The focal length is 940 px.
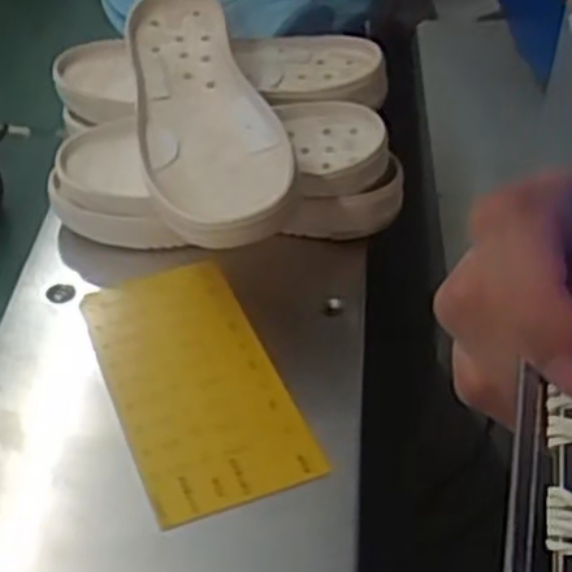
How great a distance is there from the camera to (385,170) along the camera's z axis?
63.4 centimetres

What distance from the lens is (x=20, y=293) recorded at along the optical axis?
0.62 meters

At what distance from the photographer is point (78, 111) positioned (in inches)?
27.81

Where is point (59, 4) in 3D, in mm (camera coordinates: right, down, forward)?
(-258, -320, 1051)

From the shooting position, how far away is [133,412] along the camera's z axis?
1.778ft

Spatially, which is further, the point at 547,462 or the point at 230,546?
the point at 230,546

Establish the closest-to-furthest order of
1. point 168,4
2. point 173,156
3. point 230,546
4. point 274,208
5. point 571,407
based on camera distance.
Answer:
point 571,407 → point 230,546 → point 274,208 → point 173,156 → point 168,4

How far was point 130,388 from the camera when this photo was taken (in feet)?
1.82

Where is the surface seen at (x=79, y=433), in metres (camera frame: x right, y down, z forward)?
(-0.118, 0.084, 0.531)

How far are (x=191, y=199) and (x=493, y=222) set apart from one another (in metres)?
0.41

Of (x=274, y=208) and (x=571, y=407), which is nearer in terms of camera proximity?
(x=571, y=407)

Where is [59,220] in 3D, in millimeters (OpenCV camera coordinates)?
(-160, -46, 653)

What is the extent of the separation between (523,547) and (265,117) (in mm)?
463

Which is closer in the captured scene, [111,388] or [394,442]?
[111,388]

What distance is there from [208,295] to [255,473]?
0.15 meters

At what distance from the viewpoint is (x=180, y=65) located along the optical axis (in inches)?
26.21

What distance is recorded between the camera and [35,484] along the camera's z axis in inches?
20.06

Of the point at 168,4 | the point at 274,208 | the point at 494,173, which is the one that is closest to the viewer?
the point at 274,208

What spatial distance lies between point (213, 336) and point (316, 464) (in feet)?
0.38

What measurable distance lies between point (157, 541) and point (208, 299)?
0.18 meters

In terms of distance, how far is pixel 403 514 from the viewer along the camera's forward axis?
0.72 meters

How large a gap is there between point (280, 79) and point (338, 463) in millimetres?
318

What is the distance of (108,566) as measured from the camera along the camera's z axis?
47.2 cm
